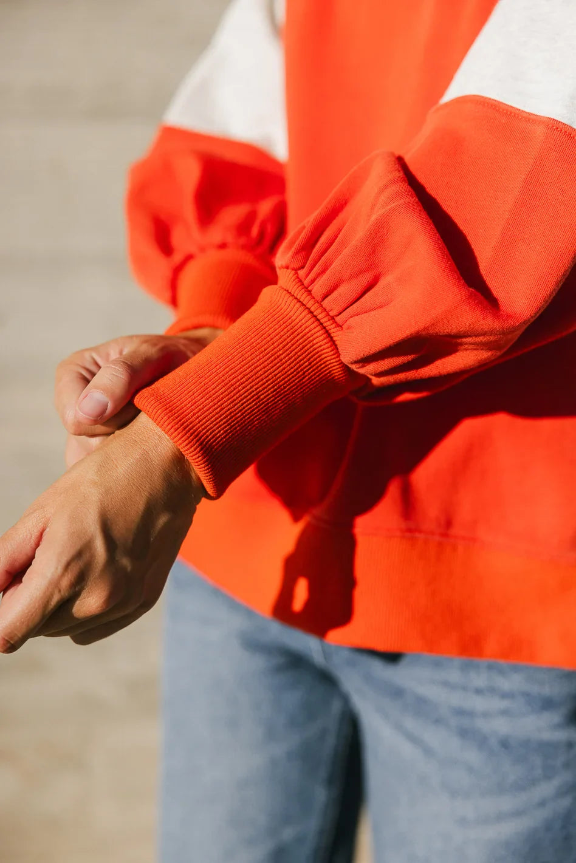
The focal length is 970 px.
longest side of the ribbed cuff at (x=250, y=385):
3.9 inches
